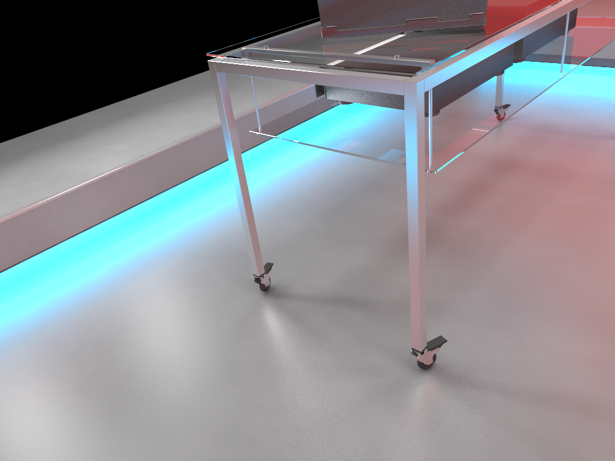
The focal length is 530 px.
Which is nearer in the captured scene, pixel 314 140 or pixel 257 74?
pixel 257 74

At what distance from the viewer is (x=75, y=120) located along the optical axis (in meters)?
2.44

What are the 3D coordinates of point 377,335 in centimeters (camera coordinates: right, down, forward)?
(18, 27, 135)

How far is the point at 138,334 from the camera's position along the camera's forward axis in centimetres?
147

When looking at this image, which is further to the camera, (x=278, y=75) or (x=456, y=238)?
(x=456, y=238)

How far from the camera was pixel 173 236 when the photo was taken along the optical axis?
1.92 m

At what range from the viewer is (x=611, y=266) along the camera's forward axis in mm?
1468

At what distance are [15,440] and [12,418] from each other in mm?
74

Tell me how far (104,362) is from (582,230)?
1.44m

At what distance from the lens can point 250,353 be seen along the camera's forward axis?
135 cm

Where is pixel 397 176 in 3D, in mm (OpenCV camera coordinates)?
(358, -213, 2109)

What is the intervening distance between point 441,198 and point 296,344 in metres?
0.86

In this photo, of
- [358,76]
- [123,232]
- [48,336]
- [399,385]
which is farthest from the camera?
[123,232]

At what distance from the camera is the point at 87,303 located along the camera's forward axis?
1.62 m

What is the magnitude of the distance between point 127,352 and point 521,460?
97 cm

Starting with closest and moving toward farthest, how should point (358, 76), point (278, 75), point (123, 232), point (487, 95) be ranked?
point (358, 76), point (278, 75), point (487, 95), point (123, 232)

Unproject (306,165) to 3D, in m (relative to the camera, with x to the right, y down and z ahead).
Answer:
(0.00, -0.28, 2.31)

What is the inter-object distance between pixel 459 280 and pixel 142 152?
1223 millimetres

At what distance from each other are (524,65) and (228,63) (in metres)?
0.89

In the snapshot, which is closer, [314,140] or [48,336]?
[314,140]

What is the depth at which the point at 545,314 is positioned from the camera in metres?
1.34

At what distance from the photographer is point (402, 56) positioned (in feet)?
3.19

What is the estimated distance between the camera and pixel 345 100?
4.61 feet
